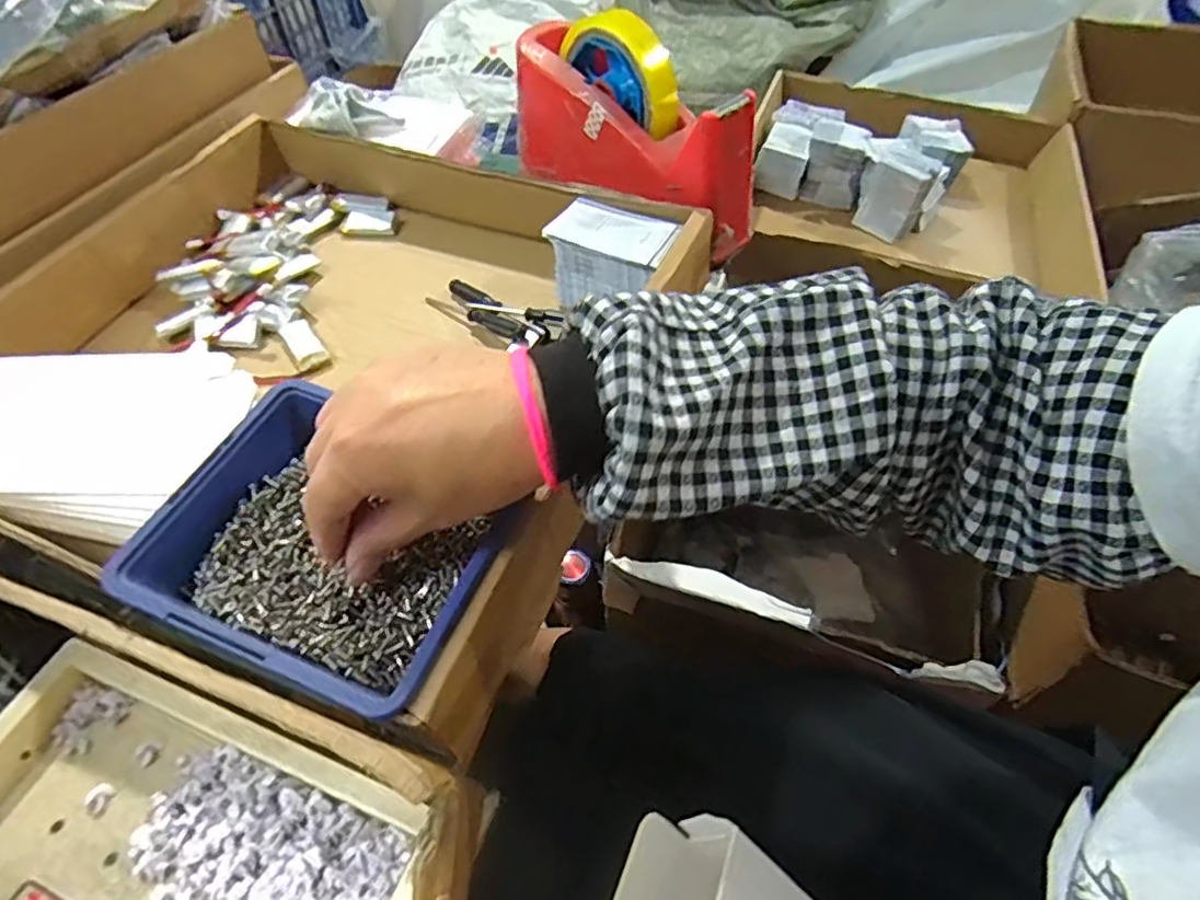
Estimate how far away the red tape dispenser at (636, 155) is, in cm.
45.4
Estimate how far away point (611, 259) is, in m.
0.412
